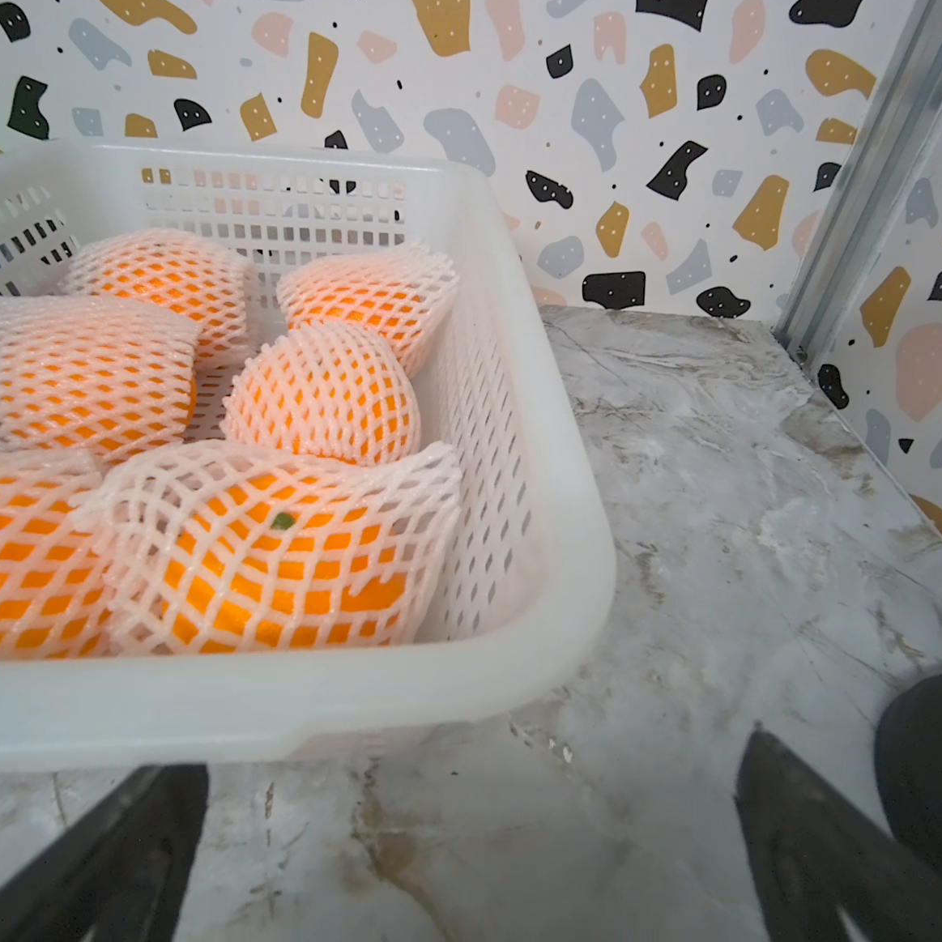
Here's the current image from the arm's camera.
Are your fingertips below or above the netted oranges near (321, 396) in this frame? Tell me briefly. The fingertips appear below the netted oranges near (321, 396) in the frame.
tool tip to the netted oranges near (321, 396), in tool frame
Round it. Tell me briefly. Move 6 centimeters left, 1 centimeter up and 15 centimeters forward.
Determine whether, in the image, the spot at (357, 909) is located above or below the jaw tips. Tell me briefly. In the image, the spot at (357, 909) is below the jaw tips.
